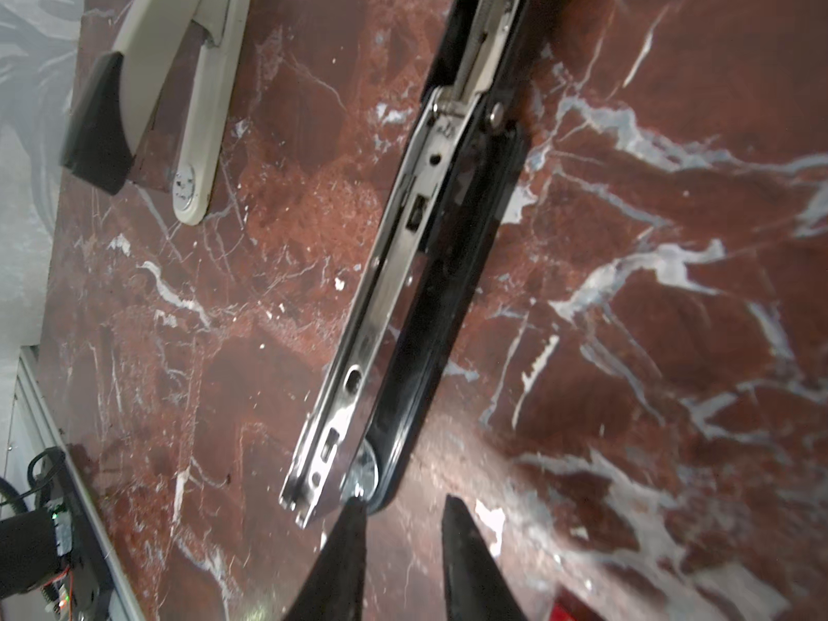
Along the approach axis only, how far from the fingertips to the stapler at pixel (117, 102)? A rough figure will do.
0.15 meters
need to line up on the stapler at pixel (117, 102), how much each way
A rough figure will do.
0.14 meters left / 0.10 meters up
